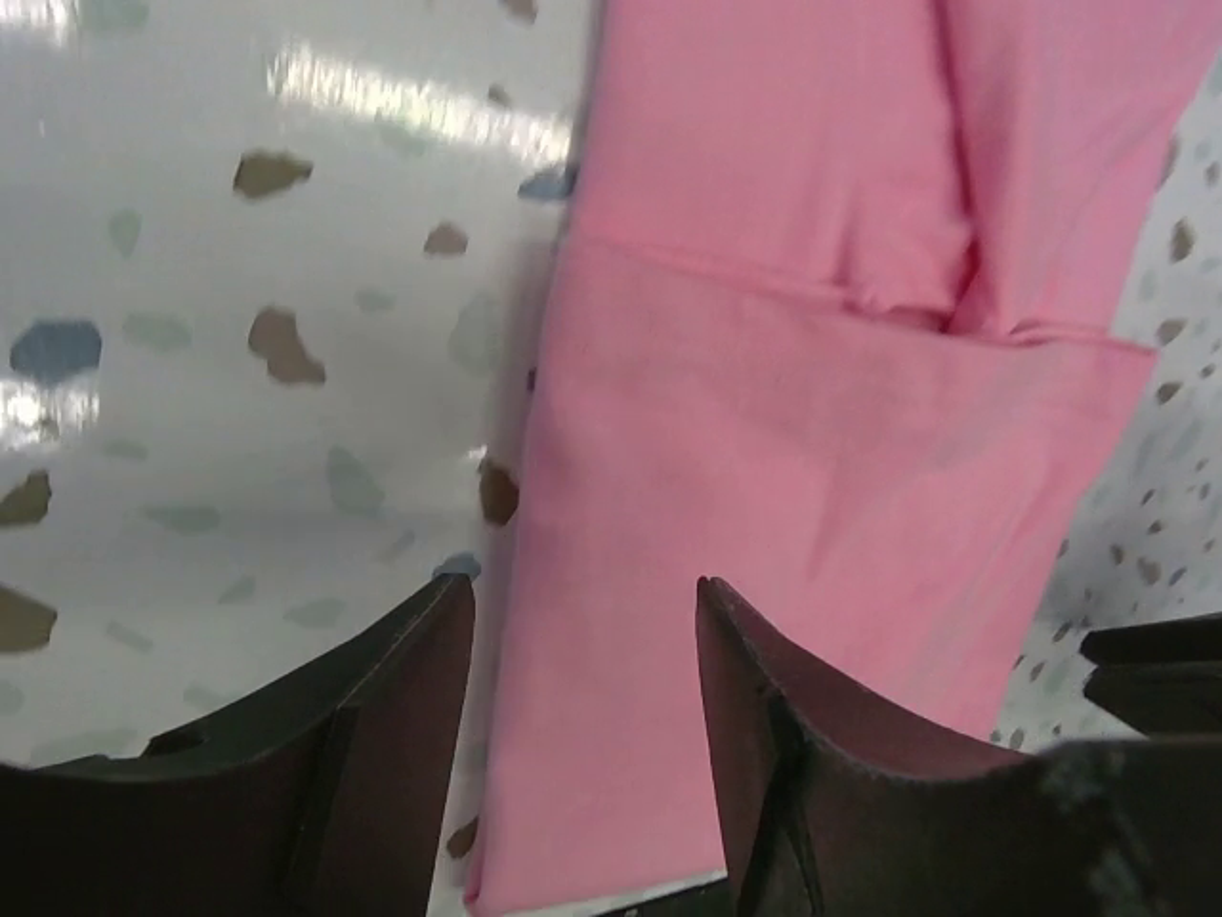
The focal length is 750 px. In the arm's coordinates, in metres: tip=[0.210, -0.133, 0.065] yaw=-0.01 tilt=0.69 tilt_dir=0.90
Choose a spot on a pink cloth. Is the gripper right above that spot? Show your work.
Pink cloth: at (837, 390)
Going straight down, the gripper lands at: (493, 497)
Gap right in the picture ≈ 0.103 m
Gap up in the picture ≈ 0.022 m
Picture right, in the arm's axes = (cos(yaw), sin(yaw)) = (cos(-0.01), sin(-0.01)) = (1.000, -0.010)
Picture up, in the arm's axes = (-sin(yaw), cos(yaw)) = (0.010, 1.000)
Move = gap right * picture right + gap up * picture up = 0.103 * (1.000, -0.010) + 0.022 * (0.010, 1.000) = (0.103, 0.021) m
New position = tip + move = (0.210, -0.133) + (0.103, 0.021) = (0.313, -0.112) m
Distance to move = sqrt(0.103^2 + 0.021^2) = 0.105 m
Lined up (within 0.02 m)? 0.105 >= 0.02, so no
